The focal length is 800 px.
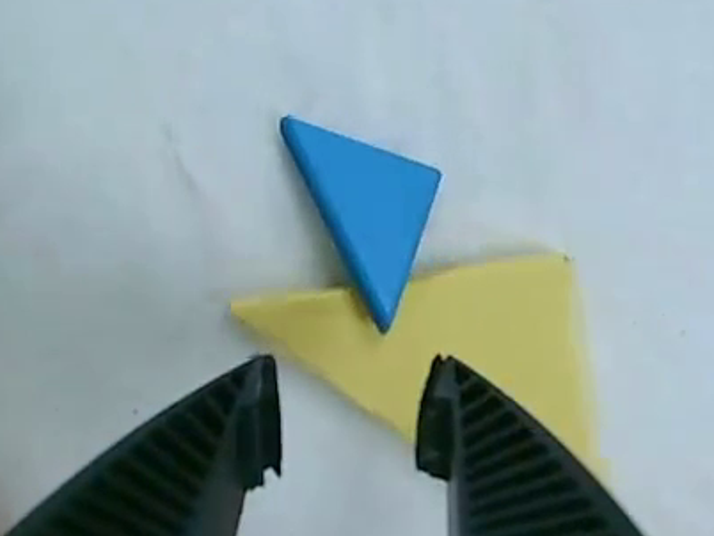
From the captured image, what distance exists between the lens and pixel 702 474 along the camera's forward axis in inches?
6.82

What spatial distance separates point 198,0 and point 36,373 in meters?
0.089

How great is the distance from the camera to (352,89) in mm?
168

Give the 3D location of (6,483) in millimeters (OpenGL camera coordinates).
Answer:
(-79, -49, -180)

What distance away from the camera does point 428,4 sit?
166 millimetres

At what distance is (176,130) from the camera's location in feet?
0.559

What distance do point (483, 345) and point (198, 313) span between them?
62mm

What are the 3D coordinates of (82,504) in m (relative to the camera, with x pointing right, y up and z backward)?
(-0.032, -0.027, -0.092)

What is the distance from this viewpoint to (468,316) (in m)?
0.167

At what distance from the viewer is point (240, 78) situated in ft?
0.553

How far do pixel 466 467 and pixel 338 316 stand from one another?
0.072 metres

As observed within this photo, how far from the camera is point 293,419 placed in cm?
17.6

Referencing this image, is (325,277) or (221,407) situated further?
(325,277)

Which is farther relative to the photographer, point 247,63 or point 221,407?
point 247,63

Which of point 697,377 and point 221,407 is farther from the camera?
point 697,377

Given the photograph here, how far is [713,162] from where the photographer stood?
166mm

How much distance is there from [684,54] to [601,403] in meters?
0.074

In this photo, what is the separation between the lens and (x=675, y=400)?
172 mm

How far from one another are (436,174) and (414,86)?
0.067 feet

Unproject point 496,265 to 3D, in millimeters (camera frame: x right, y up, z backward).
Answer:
(29, 1, -165)

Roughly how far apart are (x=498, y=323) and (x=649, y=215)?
38mm
